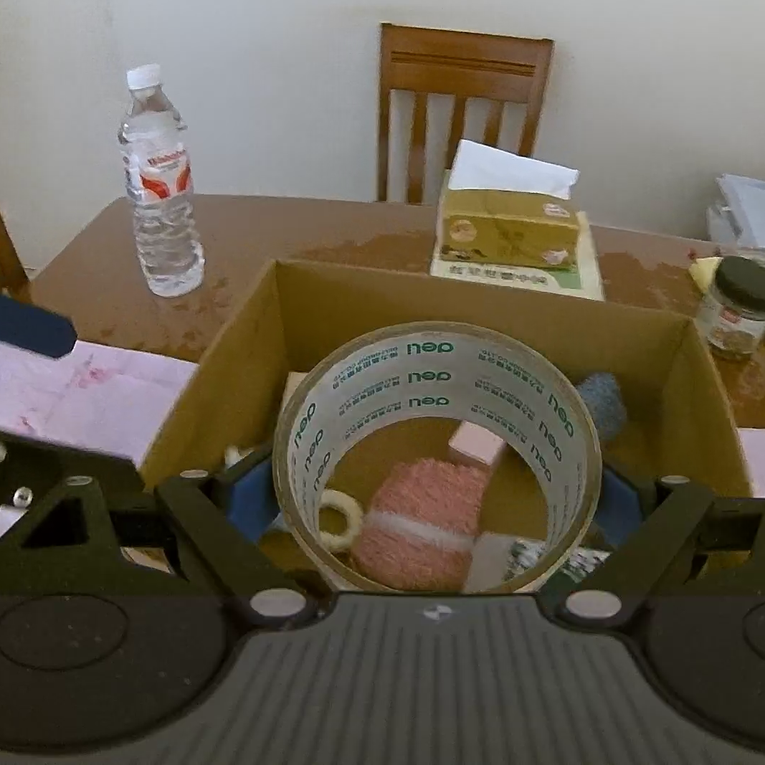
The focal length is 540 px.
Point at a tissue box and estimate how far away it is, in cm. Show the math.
Position in the image: (485, 226)
Opposite edges: (438, 222), (579, 233)
Span in pixels = √((579 - 438)² + (233 - 222)²) = 141 px
True span ≈ 13.2 cm
Distance from the camera = focal length · true span / span in pixels = 540 · 13.2 / 141 = 50.6 cm
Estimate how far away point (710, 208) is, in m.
1.194
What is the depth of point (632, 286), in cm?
54.8
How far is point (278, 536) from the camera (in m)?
0.298
